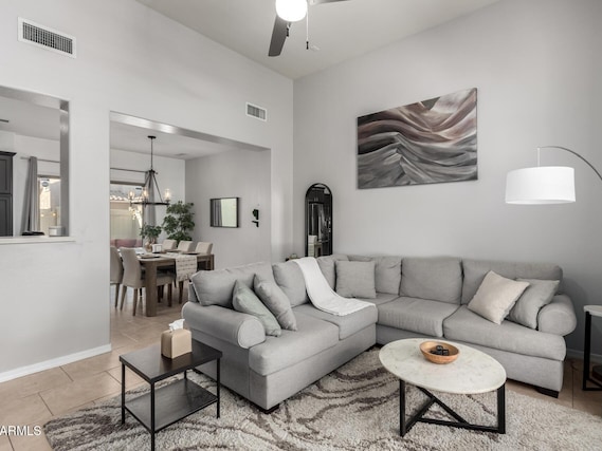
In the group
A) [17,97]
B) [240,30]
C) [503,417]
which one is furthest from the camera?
[240,30]

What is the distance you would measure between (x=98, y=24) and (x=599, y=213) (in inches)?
191

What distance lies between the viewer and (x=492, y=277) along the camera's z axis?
3031 mm

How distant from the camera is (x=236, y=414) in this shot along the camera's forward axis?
2.19m

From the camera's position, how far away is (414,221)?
13.3 feet

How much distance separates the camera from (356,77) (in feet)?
15.0

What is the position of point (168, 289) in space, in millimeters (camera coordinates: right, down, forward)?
(-1957, 957, 5061)

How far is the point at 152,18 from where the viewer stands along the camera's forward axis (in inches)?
142

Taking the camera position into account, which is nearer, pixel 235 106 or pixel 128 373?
pixel 128 373

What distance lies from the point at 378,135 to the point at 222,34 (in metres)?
2.24

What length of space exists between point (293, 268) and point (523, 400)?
2.06m

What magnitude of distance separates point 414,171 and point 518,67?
55.5 inches

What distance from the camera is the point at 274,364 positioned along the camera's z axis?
2.17 m

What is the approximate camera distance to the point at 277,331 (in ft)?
7.92

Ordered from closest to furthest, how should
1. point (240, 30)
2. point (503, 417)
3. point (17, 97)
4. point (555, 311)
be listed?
point (503, 417), point (555, 311), point (17, 97), point (240, 30)

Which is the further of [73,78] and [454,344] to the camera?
[73,78]

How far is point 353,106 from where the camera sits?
4.60 m

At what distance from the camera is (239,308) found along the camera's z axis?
8.12ft

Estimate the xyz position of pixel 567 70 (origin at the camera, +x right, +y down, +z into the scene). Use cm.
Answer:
(244, -142, 308)

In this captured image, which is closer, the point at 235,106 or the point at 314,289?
the point at 314,289

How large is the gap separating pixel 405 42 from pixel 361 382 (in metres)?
3.82

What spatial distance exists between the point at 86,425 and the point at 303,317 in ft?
5.26

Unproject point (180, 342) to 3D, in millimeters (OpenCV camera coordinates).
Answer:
(-735, 717, 2083)
